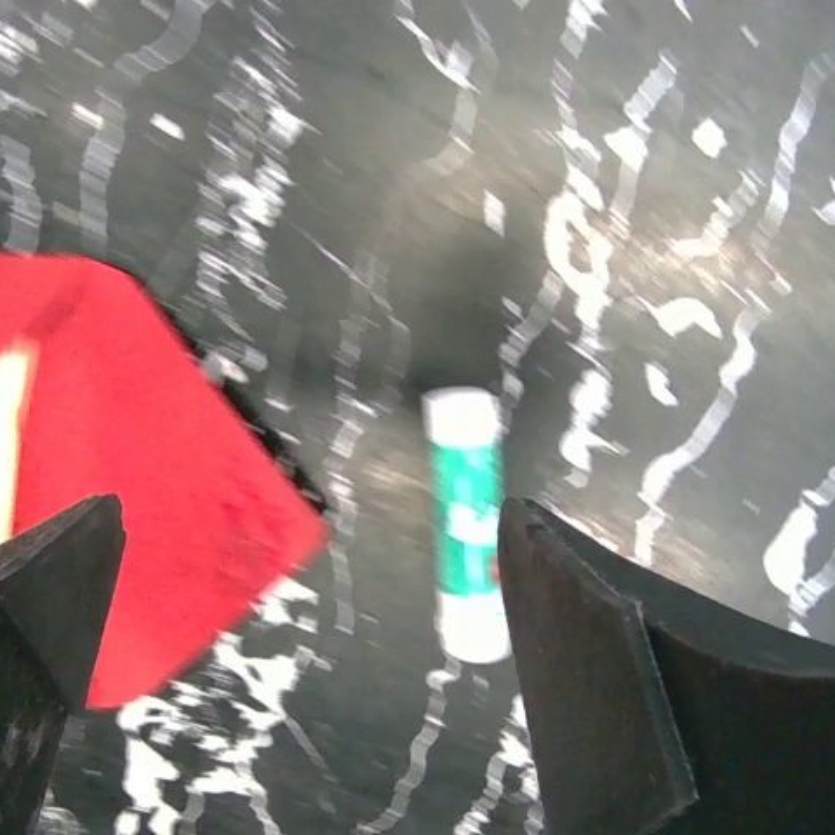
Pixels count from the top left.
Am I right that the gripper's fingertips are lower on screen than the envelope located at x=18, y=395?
Yes.

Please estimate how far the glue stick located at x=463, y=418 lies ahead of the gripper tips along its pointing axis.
Approximately 5.8 cm.

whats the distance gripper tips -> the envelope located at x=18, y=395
Something like 15.4 cm.

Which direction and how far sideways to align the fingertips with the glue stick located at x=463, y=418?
About 4.3 cm to the right.

